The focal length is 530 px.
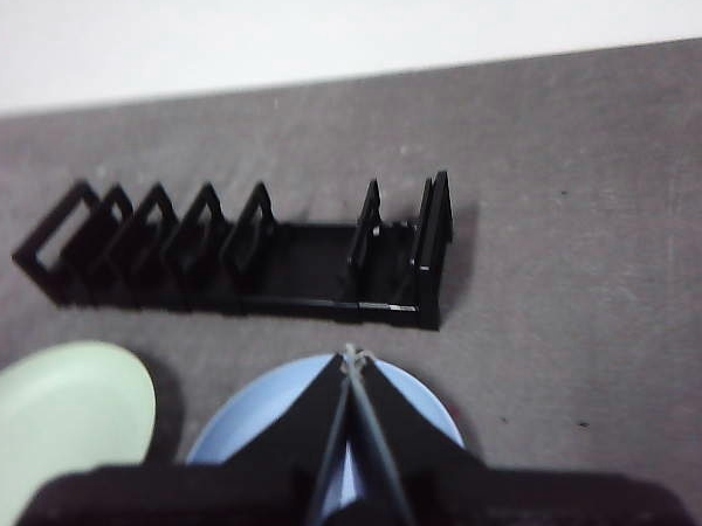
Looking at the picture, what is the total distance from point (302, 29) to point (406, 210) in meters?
0.349

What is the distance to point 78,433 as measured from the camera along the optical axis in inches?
17.61

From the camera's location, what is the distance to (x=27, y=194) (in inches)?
28.66

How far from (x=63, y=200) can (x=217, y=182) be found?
171 millimetres

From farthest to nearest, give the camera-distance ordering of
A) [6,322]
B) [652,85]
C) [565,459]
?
1. [652,85]
2. [6,322]
3. [565,459]

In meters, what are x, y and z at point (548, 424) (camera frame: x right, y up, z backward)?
(0.138, -0.114, -0.370)

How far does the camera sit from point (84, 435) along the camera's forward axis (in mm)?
444

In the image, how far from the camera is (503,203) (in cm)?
52.8

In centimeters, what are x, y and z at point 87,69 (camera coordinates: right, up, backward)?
(-41.9, 30.8, -84.7)

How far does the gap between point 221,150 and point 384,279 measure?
34.6cm

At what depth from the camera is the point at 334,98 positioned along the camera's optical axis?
0.740m

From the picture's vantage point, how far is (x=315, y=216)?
0.578 metres

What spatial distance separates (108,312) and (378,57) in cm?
49.1

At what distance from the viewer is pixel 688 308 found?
1.336 ft

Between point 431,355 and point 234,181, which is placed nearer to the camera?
point 431,355

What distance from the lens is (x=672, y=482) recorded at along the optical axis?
329mm

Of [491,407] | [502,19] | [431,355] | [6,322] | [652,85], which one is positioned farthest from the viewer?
[502,19]

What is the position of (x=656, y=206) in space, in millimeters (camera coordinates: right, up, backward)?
(280, 52, -483)

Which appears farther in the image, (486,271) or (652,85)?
(652,85)

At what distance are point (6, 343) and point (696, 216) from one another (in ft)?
2.196

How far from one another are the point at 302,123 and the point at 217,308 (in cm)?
32.2

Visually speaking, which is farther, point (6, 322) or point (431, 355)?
point (6, 322)

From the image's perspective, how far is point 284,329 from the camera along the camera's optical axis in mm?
478
